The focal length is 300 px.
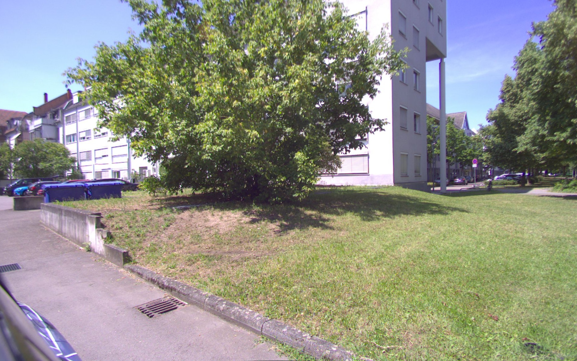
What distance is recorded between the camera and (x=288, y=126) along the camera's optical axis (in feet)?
27.9

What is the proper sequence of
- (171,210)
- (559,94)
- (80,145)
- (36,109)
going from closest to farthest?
(171,210) < (559,94) < (80,145) < (36,109)

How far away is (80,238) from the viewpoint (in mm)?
6949

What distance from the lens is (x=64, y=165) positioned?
43.3 metres

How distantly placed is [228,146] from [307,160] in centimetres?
210

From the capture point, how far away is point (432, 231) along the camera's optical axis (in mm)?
5923

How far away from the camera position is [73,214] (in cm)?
728

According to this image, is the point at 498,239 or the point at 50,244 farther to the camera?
the point at 50,244

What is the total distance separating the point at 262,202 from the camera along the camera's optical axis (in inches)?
337

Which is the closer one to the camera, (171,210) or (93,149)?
(171,210)

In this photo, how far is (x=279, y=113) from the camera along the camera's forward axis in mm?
8691

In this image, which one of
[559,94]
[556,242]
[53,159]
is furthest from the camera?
[53,159]

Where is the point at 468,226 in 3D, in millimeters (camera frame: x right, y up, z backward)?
(3956, -974, -6449)

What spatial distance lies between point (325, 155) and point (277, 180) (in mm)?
1972

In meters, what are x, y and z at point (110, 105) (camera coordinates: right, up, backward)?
(-4.36, 1.80, -7.52)

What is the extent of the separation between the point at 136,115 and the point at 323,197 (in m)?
5.79

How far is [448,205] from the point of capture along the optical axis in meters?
9.28

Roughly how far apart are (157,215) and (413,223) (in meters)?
5.76

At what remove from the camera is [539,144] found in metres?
17.2

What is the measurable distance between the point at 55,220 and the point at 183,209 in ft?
14.2

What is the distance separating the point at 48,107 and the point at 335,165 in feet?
218

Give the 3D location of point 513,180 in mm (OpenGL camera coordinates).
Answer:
(31280, -210, -40841)

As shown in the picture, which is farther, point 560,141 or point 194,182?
point 560,141
